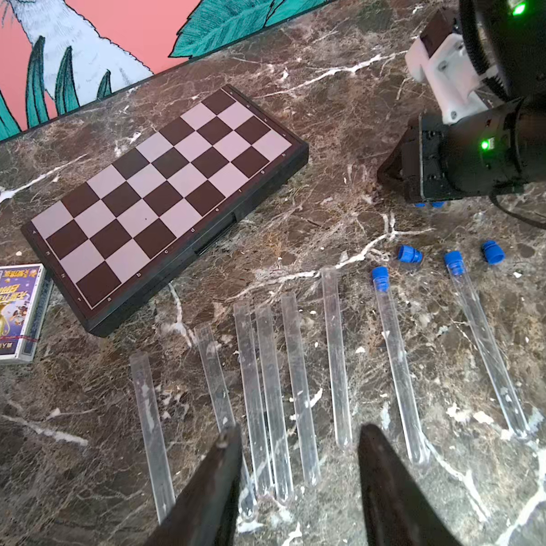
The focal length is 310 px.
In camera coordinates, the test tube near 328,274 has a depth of 31.6 cm.
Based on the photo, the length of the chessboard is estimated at 27.7 cm.
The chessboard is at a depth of 31.0 cm.
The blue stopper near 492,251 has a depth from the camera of 30.8 cm.
